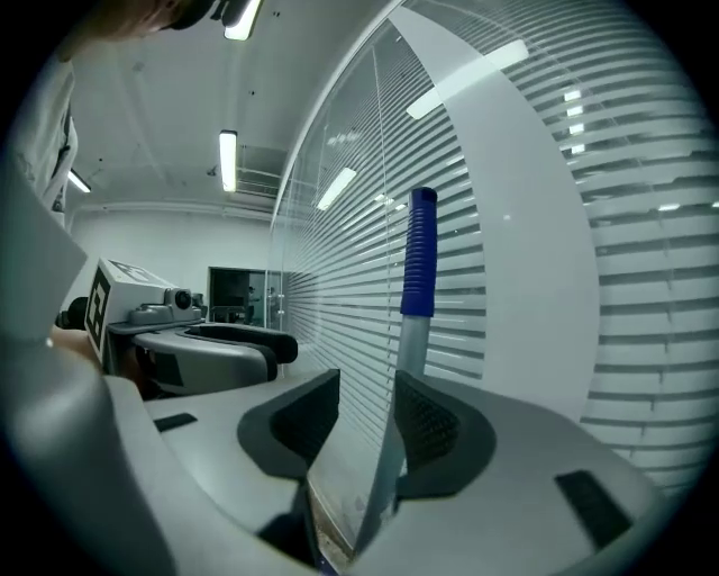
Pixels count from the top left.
3D dist the point at x=390, y=380 to the point at x=397, y=307: 12 centimetres
line length the point at x=237, y=225 to the point at x=396, y=156: 410 centimetres
the point at x=445, y=233 distance from lens: 18 centimetres
range to the point at x=396, y=156: 25 centimetres
dist the point at x=445, y=233 to the point at x=379, y=254: 13 centimetres
